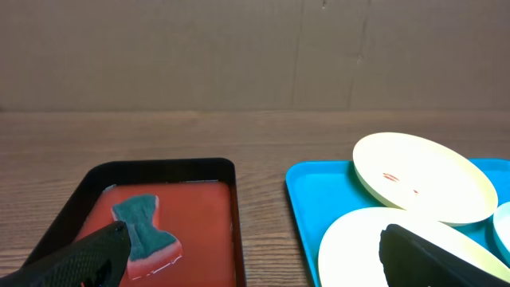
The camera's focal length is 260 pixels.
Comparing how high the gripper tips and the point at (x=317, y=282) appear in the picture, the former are higher.
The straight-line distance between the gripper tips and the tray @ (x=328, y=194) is 292 millimeters.
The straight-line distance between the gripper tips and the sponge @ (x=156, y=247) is 194 millimeters.
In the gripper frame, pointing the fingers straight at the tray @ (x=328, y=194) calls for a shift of 103 millimeters right and 152 millimeters down.
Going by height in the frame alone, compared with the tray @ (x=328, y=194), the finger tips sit lower.
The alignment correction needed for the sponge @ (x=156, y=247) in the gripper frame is 96 millimeters left and 128 millimeters down.
